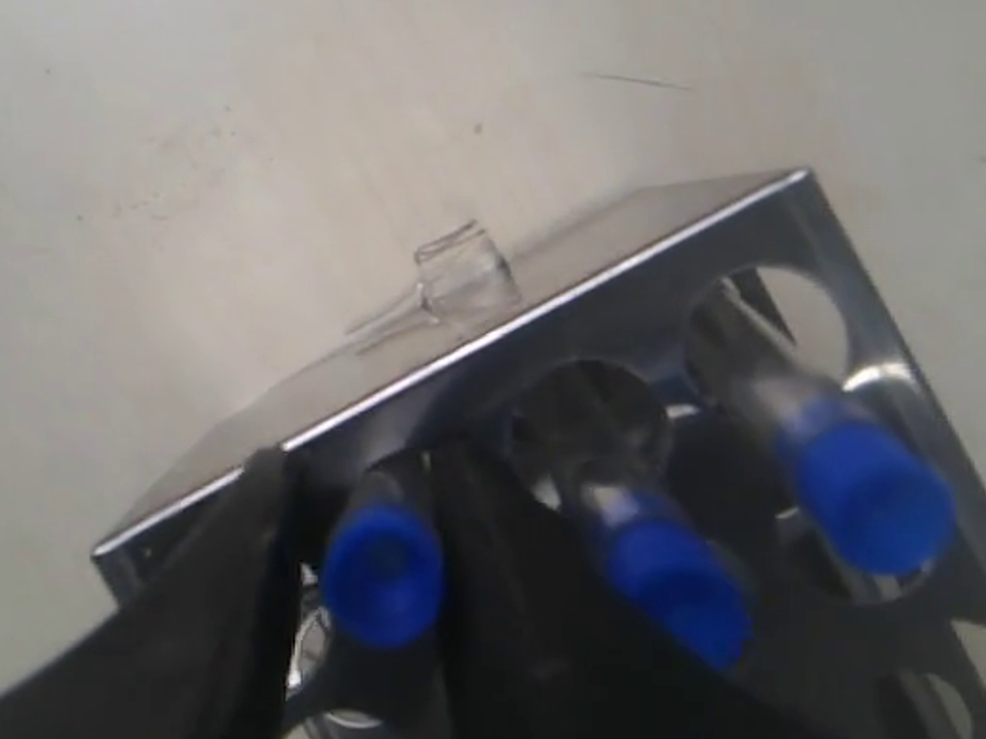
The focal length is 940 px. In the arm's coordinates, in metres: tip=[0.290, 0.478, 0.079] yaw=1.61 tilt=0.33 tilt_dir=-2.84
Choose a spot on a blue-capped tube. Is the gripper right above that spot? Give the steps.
Blue-capped tube: at (385, 574)
Where the gripper would land: (372, 514)
Gap right in the image: about 0.003 m
Gap up in the image: about 0.001 m
Image right, in the arm's axes = (cos(yaw), sin(yaw)) = (cos(1.61), sin(1.61)) = (-0.039, 0.999)
Image up, in the arm's axes = (-sin(yaw), cos(yaw)) = (-0.999, -0.039)
Move = gap right * image right + gap up * image up = 0.003 * (-0.039, 0.999) + 0.001 * (-0.999, -0.039) = (-0.001, 0.003) m
Target = tip + move = (0.290, 0.478) + (-0.001, 0.003) = (0.289, 0.481) m
Length of the move = sqrt((-0.001)^2 + 0.003^2) = 0.003 m
Lined up (within 0.02 m)? 0.003 < 0.02, so yes
